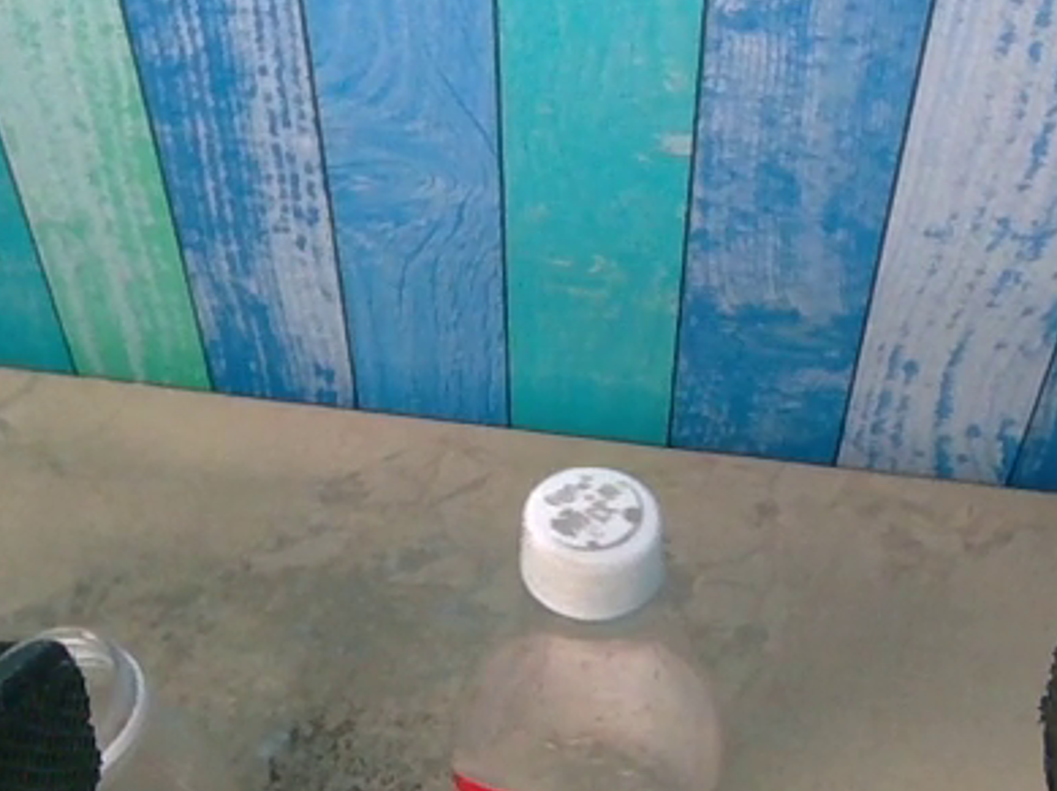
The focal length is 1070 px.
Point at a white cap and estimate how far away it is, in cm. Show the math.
Position in the image: (596, 542)
Edges: (592, 468), (592, 621)
Apparent span = 621 - 468 = 153 px
Physical span ≈ 3.3 cm
Distance from the camera = focal length · physical span / apparent span = 1070 · 3.3 / 153 = 23.1 cm
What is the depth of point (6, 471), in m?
0.593
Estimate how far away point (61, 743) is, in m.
0.090
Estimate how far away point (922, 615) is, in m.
0.513
